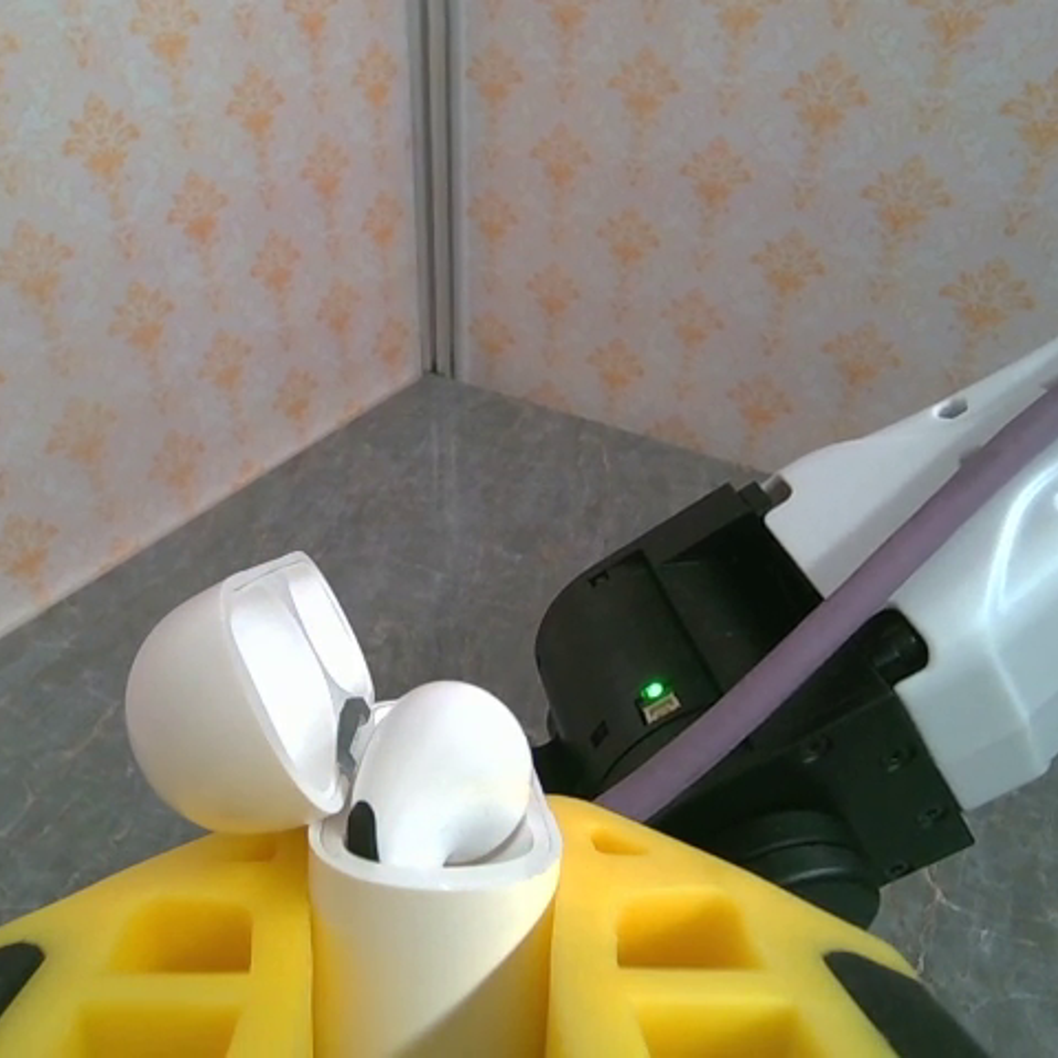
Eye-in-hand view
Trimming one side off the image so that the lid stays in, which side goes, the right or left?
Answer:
right
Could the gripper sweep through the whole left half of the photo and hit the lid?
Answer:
yes
